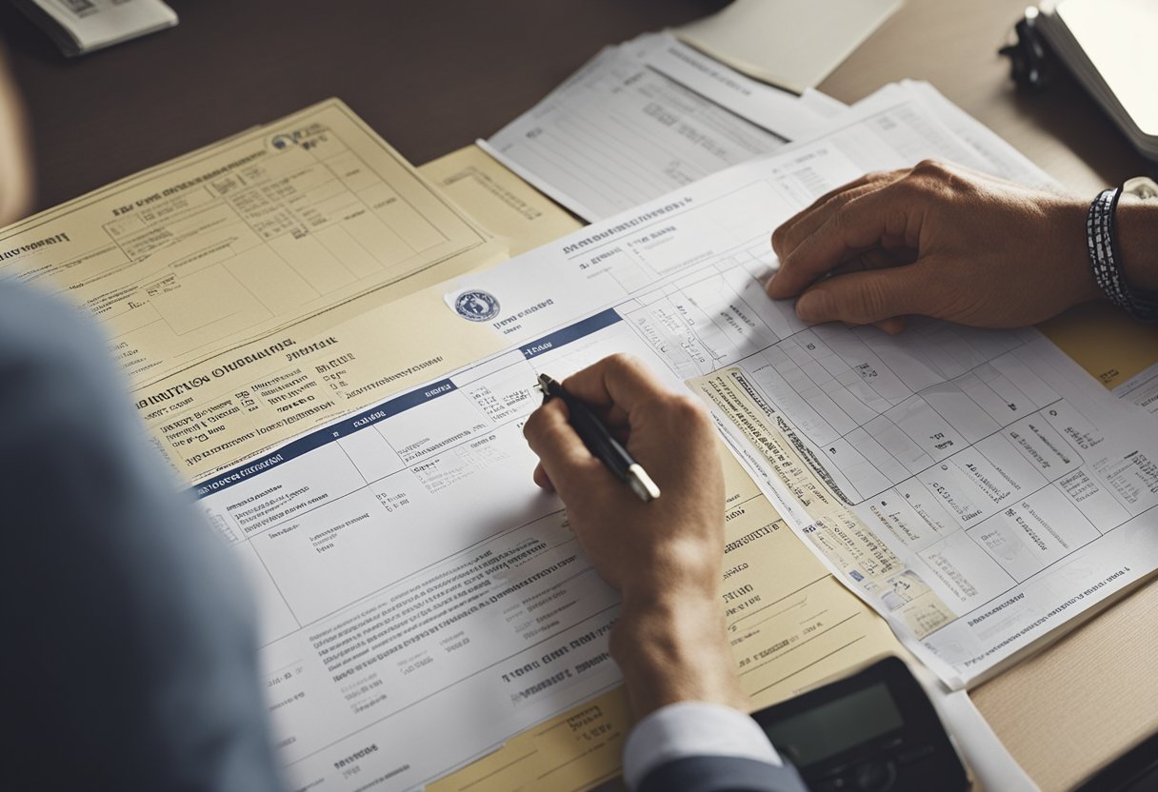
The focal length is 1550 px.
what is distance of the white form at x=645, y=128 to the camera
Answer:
Its depth is about 42.2 inches.
